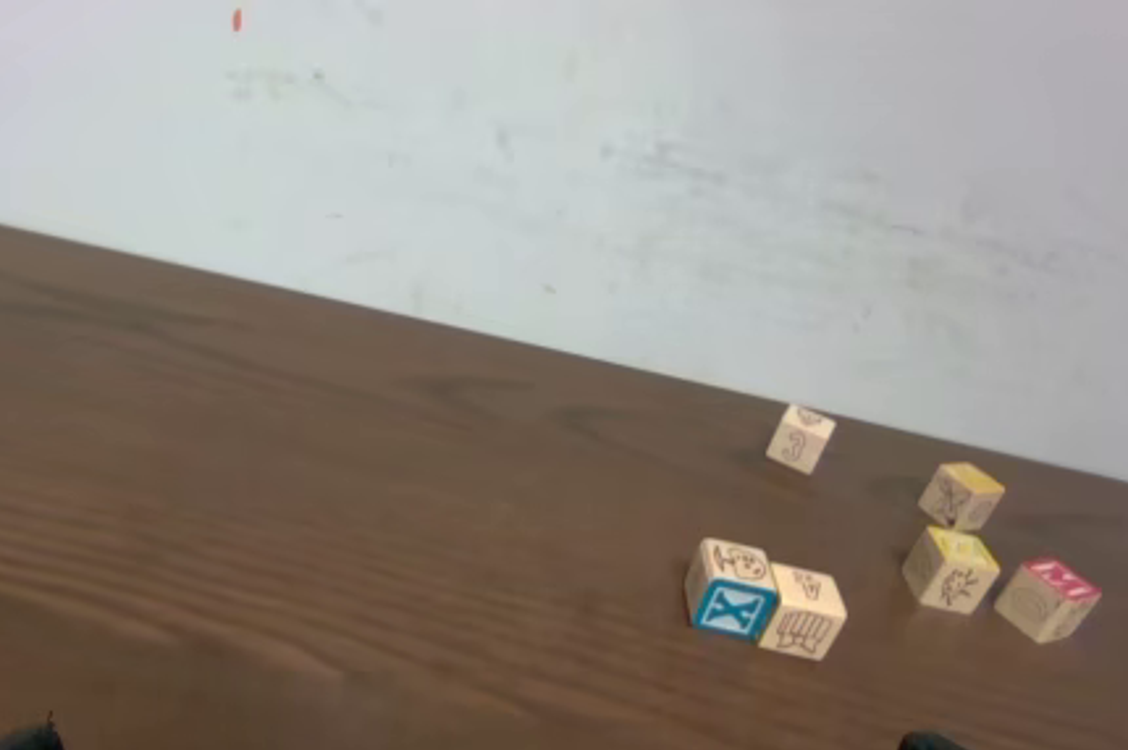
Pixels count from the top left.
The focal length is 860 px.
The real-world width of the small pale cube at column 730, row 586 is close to 3.8 centimetres.
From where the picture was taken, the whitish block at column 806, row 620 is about 37.2 centimetres away.
